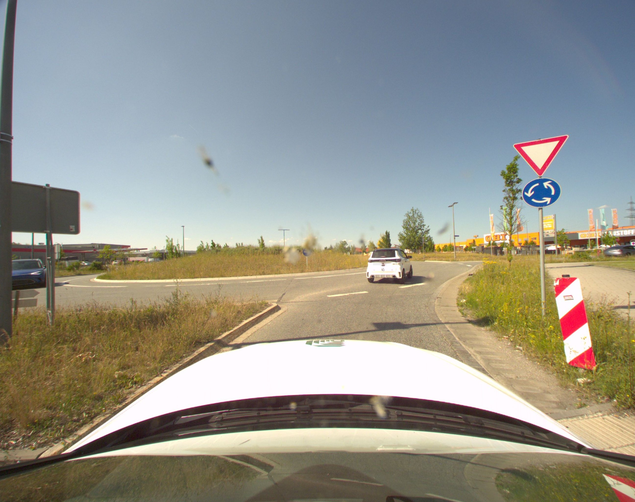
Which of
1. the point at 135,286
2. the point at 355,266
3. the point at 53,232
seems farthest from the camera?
the point at 355,266

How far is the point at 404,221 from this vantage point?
54.5 m

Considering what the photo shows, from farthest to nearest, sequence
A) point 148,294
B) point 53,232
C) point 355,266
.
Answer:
point 355,266, point 148,294, point 53,232

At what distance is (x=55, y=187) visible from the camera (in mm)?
4741

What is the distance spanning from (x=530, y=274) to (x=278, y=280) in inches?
397

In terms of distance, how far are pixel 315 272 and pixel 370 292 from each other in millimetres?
7669

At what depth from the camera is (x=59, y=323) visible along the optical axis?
12.7 ft

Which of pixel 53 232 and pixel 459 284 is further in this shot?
pixel 459 284

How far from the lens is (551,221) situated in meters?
41.1

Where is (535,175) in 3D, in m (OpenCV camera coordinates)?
(4.36, -1.49, 4.85)

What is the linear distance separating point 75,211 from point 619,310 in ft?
37.9

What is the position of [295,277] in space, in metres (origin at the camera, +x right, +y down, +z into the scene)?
(-1.42, 1.50, 12.86)

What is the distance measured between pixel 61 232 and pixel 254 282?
7.06 m

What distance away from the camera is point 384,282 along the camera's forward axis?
10068mm

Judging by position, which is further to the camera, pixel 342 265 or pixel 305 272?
pixel 342 265

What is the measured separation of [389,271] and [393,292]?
1615 millimetres

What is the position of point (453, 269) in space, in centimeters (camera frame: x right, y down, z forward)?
(860, 125, 1555)

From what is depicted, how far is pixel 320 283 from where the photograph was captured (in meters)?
10.3

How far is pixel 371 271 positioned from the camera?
9825 millimetres

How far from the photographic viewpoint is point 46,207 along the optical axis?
182 inches

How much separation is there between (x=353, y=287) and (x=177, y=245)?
66140 millimetres

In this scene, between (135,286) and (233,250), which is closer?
(135,286)

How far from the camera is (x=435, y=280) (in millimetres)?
10187
